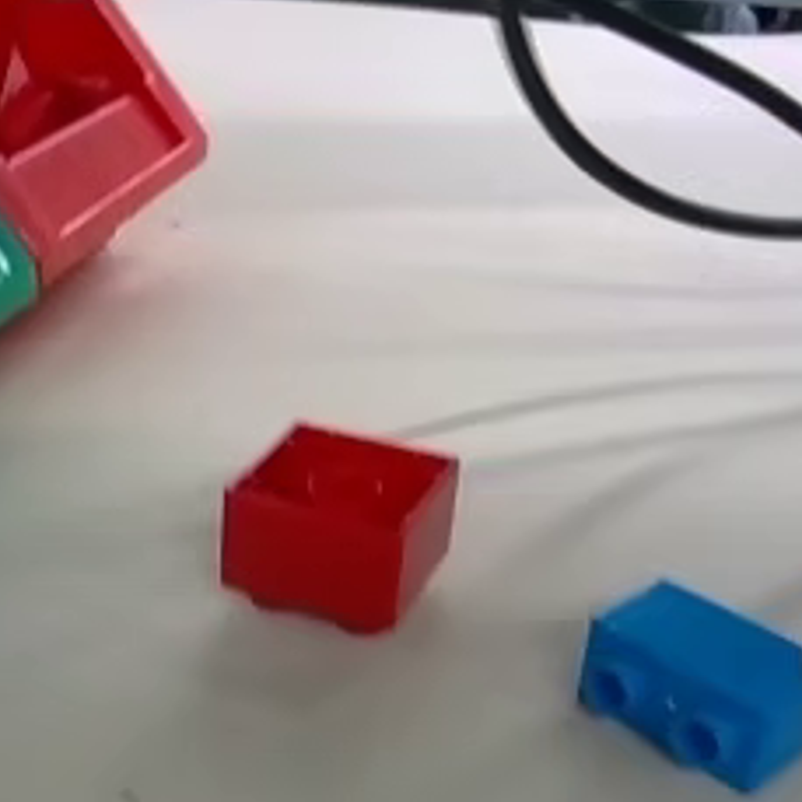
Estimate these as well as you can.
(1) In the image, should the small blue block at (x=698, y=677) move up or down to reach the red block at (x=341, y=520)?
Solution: up
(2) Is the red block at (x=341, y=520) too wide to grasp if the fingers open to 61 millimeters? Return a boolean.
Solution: false
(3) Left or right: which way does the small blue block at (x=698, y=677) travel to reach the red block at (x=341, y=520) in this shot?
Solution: left
